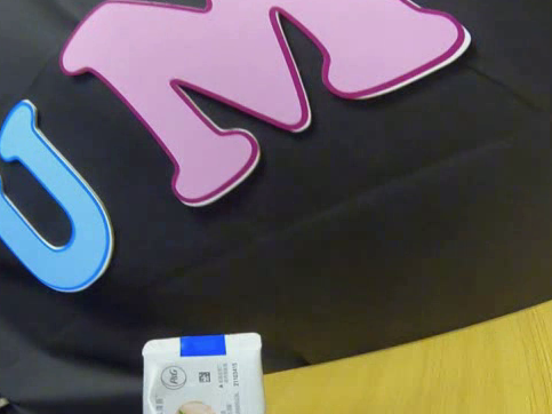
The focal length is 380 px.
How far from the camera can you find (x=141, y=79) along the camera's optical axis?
0.369 metres

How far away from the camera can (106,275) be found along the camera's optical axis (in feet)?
1.652

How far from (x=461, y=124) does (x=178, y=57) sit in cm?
27.9

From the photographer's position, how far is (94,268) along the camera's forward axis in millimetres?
503

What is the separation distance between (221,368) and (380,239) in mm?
292

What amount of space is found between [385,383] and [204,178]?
35.0 cm

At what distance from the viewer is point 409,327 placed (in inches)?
16.59

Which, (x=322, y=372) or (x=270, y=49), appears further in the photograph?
(x=322, y=372)

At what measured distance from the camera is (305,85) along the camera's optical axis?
0.334m

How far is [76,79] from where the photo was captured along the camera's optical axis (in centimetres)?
39.0

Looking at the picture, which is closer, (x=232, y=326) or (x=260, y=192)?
(x=260, y=192)

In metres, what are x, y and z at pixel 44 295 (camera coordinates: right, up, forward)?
(-0.442, -0.174, 0.582)

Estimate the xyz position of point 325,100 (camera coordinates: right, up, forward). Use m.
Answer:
(0.049, 0.116, 0.335)

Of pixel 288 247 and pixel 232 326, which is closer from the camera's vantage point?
pixel 288 247

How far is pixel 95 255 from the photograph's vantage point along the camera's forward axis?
1.617 feet

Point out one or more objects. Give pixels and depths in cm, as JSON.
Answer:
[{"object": "toothpaste", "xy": [204, 412], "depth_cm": 10.7}]

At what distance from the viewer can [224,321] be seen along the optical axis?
1.625 feet

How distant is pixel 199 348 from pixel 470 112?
1.041 feet
